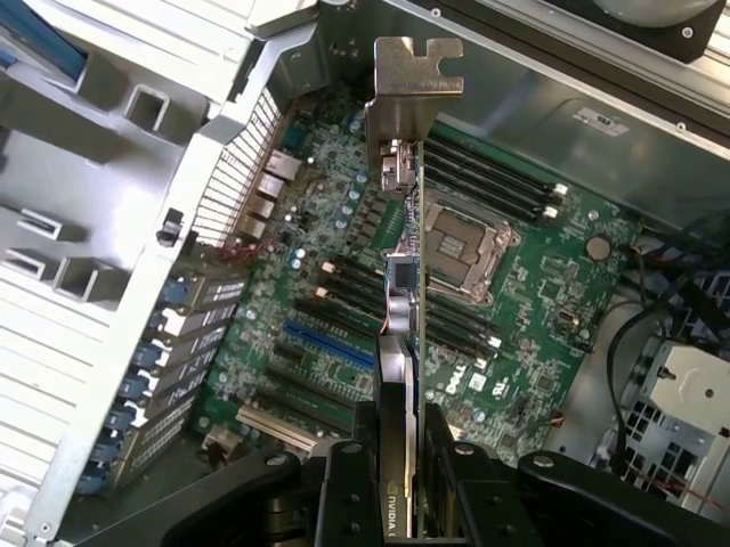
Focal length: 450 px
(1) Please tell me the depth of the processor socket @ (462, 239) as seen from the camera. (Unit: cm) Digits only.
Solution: 37.4
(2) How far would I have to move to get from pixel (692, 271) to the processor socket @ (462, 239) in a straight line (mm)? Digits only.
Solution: 199
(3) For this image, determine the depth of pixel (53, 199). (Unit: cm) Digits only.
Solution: 38.8
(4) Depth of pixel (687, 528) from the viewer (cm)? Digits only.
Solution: 8.2
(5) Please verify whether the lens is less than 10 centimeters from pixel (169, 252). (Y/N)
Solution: N
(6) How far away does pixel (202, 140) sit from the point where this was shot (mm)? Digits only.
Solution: 225
